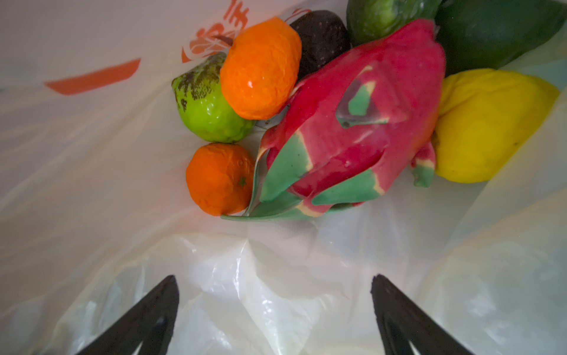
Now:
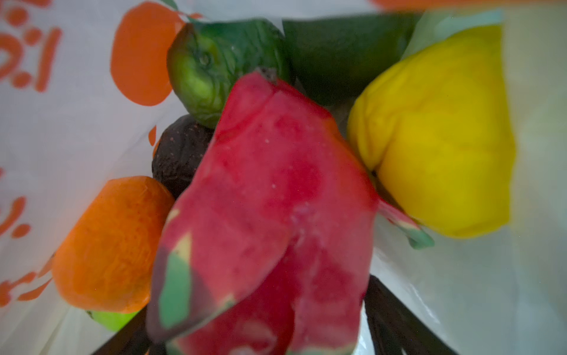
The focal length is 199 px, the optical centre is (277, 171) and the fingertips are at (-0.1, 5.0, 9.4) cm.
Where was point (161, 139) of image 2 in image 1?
[307, 16]
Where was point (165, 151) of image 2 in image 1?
[308, 28]
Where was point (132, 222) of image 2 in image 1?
[288, 49]
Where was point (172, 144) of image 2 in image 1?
[318, 27]
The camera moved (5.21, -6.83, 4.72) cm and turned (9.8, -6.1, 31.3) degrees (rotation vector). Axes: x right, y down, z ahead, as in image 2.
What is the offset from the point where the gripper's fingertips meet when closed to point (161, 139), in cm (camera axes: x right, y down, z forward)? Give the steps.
In image 1: (307, 16)
Lens distortion: small
Corrected for the turn = (307, 16) rotated by (-9.8, 6.1, -31.3) degrees = (256, 64)
Shift in x = 256 - 161 = 95 px
Pixels from centre = 256 - 277 = -21 px
Depth = (focal length * move right - pixels from centre * move ahead) / shift = (199 * 5.21 - (-21) * 4.72) / 95 = (1036.79 - (-99.12)) / 95 = 1135.91 / 95 = 12.0 cm
Right of the camera = (x - centre x) * depth / focal length = (161 - 277) * 12.0 / 199 = -7.0 cm
Down from the camera = (y - centre y) * depth / focal length = (139 - 171) * 12.0 / 199 = -1.9 cm
From the fingertips = (right, down, depth) - fingertips = (-7.0, -1.9, 12.0) - (-0.1, 5.0, 9.4) = (-6.9, -6.9, 2.6) cm
Between the fingers? no
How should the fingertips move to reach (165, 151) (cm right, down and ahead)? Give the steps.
In image 1: (308, 28)
Lens distortion: small
Corrected for the turn = (308, 28) rotated by (-9.8, 6.1, -31.3) degrees = (262, 72)
Shift in x = 262 - 165 = 97 px
Pixels from centre = 262 - 277 = -15 px
Depth = (focal length * move right - pixels from centre * move ahead) / shift = (199 * 5.21 - (-15) * 4.72) / 97 = (1036.79 - (-70.8)) / 97 = 1107.59 / 97 = 11.4 cm
Right of the camera = (x - centre x) * depth / focal length = (165 - 277) * 11.4 / 199 = -6.4 cm
Down from the camera = (y - centre y) * depth / focal length = (151 - 171) * 11.4 / 199 = -1.1 cm
From the fingertips = (right, down, depth) - fingertips = (-6.4, -1.1, 11.4) - (-0.1, 5.0, 9.4) = (-6.3, -6.1, 2.0) cm
Between the fingers? no
